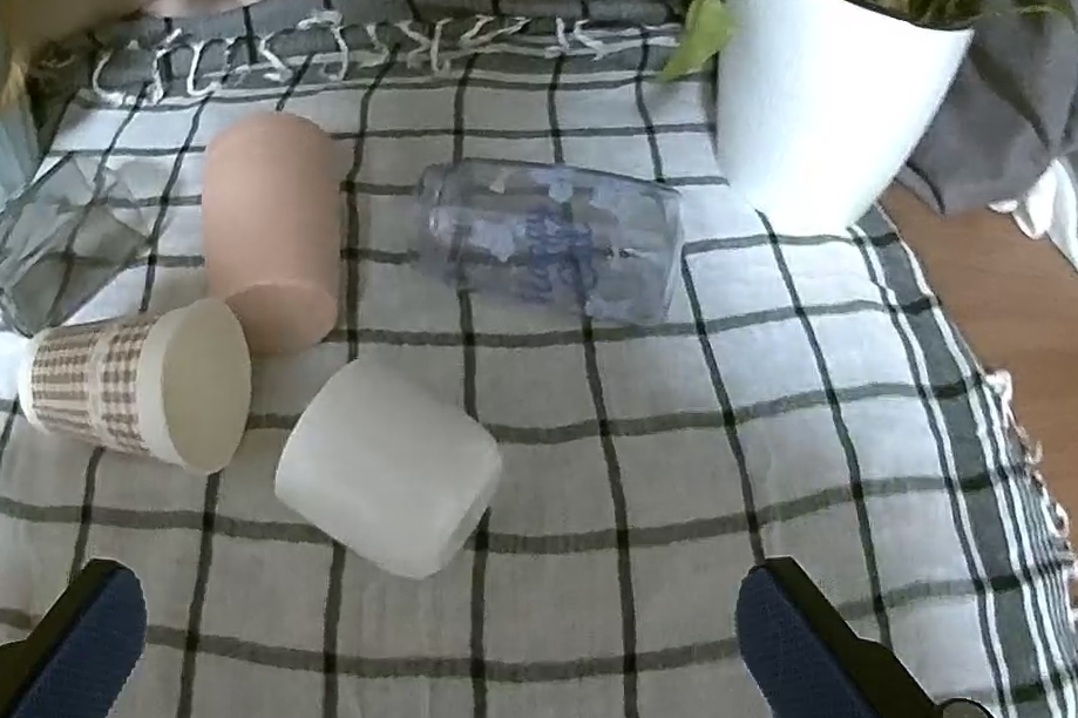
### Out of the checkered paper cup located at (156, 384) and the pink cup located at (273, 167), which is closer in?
The checkered paper cup is nearer the lens.

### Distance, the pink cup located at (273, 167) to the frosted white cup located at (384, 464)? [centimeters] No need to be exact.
I get 17 centimeters.

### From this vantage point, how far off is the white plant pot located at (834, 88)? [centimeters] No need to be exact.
Depth: 30 centimeters.

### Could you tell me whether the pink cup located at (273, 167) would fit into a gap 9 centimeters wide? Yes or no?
Yes

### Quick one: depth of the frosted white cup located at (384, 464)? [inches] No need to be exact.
Roughly 10 inches.

